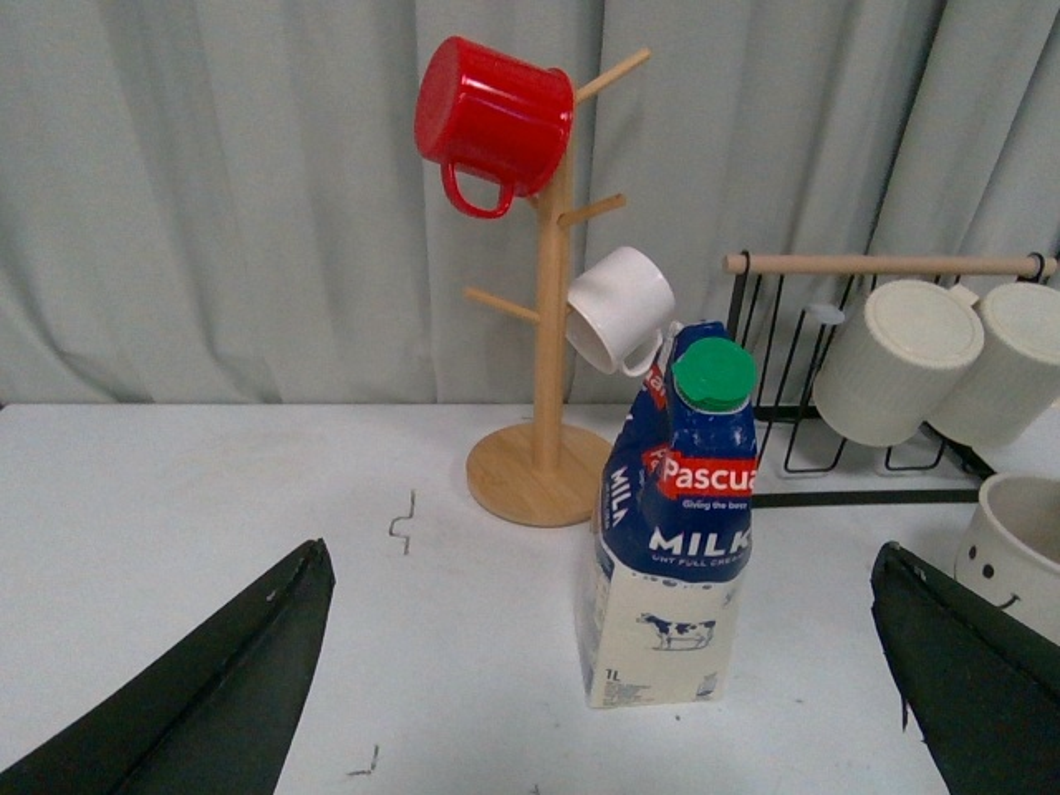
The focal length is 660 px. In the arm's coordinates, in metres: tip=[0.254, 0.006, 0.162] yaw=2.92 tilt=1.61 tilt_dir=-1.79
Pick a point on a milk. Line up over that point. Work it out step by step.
Milk: pixel (671, 530)
Where the gripper would land: below the picture
Offset right in the picture ≈ 0.055 m
Offset up in the picture ≈ 0.138 m
Picture right, in the arm's axes = (cos(yaw), sin(yaw)) = (cos(2.92), sin(2.92)) = (-0.976, 0.220)
Picture up, in the arm's axes = (-sin(yaw), cos(yaw)) = (-0.220, -0.976)
Move = offset right × picture right + offset up × picture up = 0.055 × (-0.976, 0.220) + 0.138 × (-0.220, -0.976) = (-0.084, -0.123) m
Goal = tip + move = (0.254, 0.006) + (-0.084, -0.123) = (0.170, -0.117) m
Distance to move = √((-0.084)² + (-0.123)²) = 0.149 m
Lined up already (within 0.02 m)? 0.149 ≥ 0.02, so no
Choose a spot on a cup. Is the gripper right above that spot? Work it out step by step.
Cup: pixel (1011, 547)
Where the gripper would land: below the picture
Offset right in the picture ≈ 0.252 m
Offset up in the picture ≈ 0.189 m
Picture right, in the arm's axes = (cos(yaw), sin(yaw)) = (cos(2.92), sin(2.92)) = (-0.976, 0.220)
Picture up, in the arm's axes = (-sin(yaw), cos(yaw)) = (-0.220, -0.976)
Move = offset right × picture right + offset up × picture up = 0.252 × (-0.976, 0.220) + 0.189 × (-0.220, -0.976) = (-0.288, -0.129) m
Goal = tip + move = (0.254, 0.006) + (-0.288, -0.129) = (-0.034, -0.123) m
Distance to move = √((-0.288)² + (-0.129)²) = 0.316 m
Lined up (within 0.02 m)? 0.316 ≥ 0.02, so no
